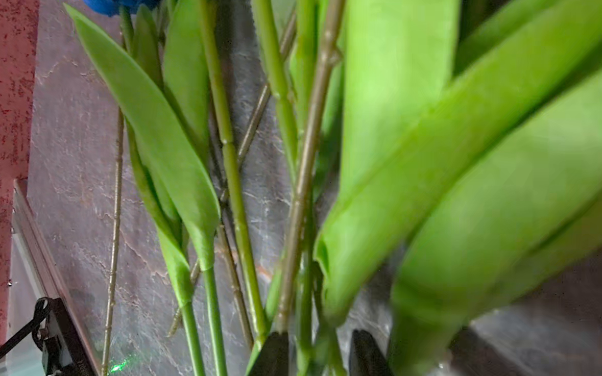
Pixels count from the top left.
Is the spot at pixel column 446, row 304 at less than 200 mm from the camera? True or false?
True

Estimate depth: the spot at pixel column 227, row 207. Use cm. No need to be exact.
17

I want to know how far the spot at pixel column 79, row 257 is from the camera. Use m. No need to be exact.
0.32

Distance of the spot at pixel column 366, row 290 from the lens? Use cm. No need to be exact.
12

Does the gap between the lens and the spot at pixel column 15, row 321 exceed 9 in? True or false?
True

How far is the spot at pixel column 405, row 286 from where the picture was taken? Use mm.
83

